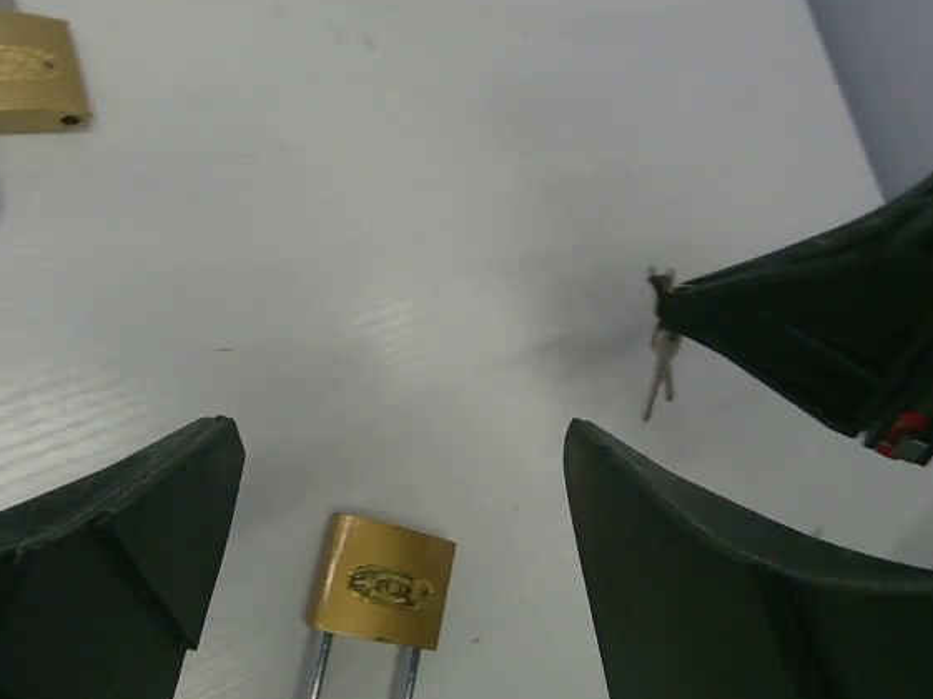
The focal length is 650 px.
Measure how far the rectangular brass padlock at (4, 64) is from the gripper's fingertips.
1. 20.7 cm
2. 30.3 cm
1. 20.7 cm

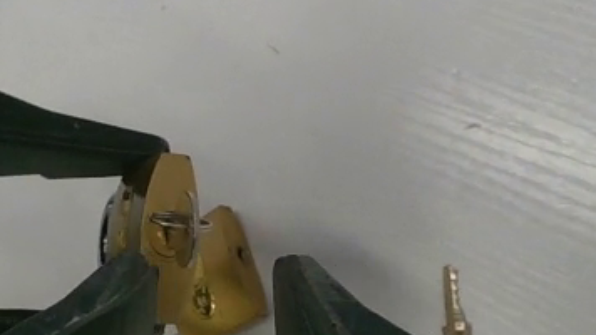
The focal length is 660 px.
Measure how far the brass padlock at (211, 293) is from the gripper's fingertips.
1. 7.4 cm
2. 3.5 cm
3. 15.8 cm
3. 15.8 cm

